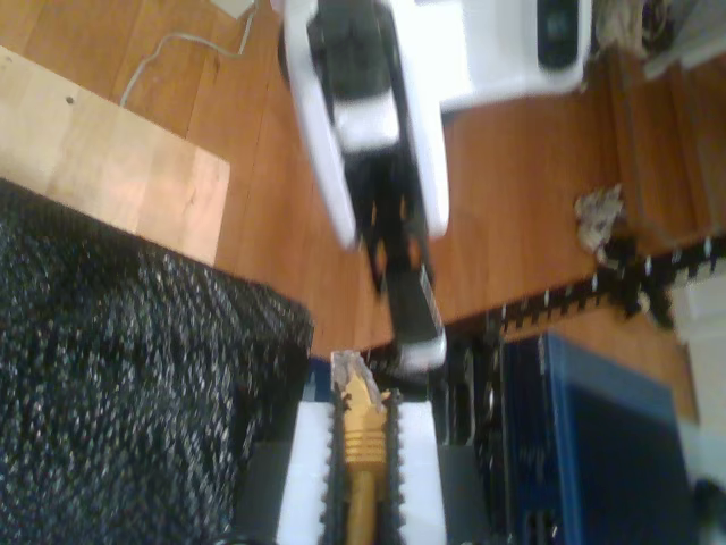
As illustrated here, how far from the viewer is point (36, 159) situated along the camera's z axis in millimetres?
646

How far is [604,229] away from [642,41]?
1.32m

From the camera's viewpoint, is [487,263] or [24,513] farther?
[487,263]

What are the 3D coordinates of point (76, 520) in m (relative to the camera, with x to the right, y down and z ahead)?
(-0.206, 0.175, 0.487)

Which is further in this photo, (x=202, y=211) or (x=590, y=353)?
(x=202, y=211)

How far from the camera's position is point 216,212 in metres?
0.76

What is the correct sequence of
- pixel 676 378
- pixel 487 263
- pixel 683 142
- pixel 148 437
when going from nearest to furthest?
pixel 148 437
pixel 487 263
pixel 676 378
pixel 683 142

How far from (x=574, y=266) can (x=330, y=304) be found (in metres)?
1.33

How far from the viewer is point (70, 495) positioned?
0.49 metres

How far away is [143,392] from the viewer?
0.54 meters

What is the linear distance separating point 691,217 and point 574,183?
0.62 metres

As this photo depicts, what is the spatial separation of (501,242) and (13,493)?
2.20 metres

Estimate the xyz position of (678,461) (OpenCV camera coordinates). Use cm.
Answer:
(29.1, 18.1, 65.9)

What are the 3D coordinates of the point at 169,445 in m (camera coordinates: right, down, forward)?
(-0.159, 0.138, 0.548)

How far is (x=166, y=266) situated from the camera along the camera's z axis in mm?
587

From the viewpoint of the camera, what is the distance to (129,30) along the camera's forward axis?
5.675ft

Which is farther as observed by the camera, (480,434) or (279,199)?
(279,199)

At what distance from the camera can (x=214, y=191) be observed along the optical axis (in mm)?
773

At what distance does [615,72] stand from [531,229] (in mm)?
1391

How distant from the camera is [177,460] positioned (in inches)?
21.64

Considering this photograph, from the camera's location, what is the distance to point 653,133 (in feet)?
10.98

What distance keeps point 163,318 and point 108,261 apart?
63 mm

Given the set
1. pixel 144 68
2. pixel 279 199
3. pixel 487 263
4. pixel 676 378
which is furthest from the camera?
pixel 676 378
